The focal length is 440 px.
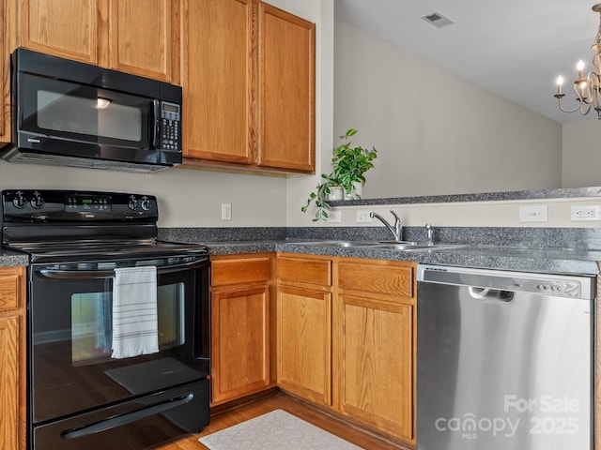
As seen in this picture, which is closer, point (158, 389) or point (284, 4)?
point (158, 389)

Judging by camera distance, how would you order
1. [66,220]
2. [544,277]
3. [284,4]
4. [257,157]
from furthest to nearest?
[284,4] > [257,157] > [66,220] > [544,277]

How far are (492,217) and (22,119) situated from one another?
217cm

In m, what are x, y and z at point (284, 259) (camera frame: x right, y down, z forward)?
(-0.09, 0.19, 2.51)

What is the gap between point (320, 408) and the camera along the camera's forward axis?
2377 mm

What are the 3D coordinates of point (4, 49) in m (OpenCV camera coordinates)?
(-1.26, -0.75, 1.88)

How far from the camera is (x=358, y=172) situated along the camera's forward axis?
110 inches

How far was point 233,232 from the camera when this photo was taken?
2963mm

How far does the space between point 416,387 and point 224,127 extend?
1.72 metres

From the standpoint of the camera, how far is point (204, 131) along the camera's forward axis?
2492 millimetres

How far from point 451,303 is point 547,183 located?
588 cm

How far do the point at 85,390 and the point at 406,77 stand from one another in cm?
352

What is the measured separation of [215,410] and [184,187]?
1.31 m

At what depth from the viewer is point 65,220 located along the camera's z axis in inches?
85.7

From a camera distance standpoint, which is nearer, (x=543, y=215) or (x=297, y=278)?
(x=543, y=215)

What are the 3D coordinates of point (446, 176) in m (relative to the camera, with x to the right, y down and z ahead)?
(1.46, -0.48, 4.42)

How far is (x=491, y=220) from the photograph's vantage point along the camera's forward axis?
2172 mm

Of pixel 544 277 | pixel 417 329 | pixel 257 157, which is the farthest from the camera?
pixel 257 157

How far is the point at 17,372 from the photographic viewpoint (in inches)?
66.0

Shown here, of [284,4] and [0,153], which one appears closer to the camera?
[0,153]

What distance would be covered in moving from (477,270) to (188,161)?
1.63m

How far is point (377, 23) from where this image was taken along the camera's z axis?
356cm

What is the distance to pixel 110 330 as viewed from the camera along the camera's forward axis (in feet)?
6.05
